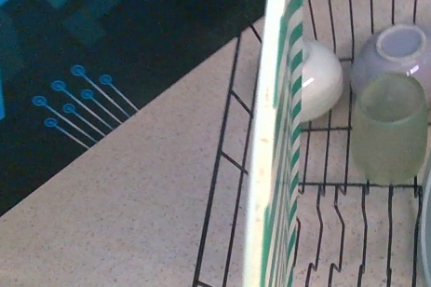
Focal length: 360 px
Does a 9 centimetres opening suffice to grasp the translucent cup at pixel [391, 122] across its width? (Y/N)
Y
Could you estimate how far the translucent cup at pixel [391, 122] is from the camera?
0.318 metres
